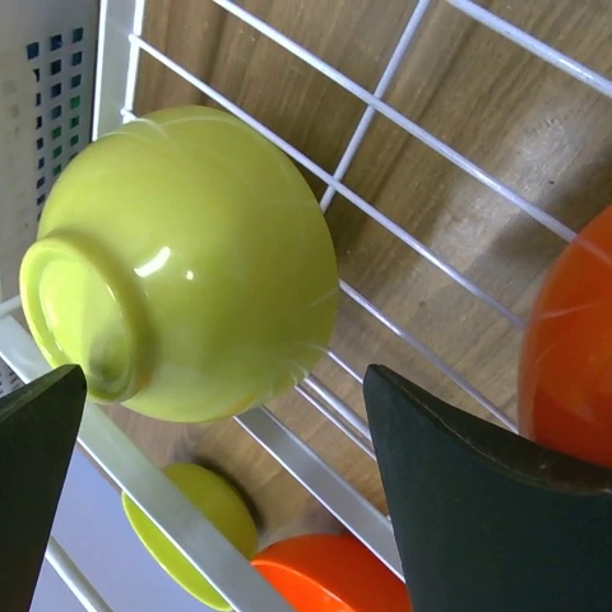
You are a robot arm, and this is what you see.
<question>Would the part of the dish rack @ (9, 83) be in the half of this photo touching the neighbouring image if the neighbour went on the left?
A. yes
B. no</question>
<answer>A. yes</answer>
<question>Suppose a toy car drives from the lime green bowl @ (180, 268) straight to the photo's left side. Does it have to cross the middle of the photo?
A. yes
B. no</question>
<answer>B. no</answer>
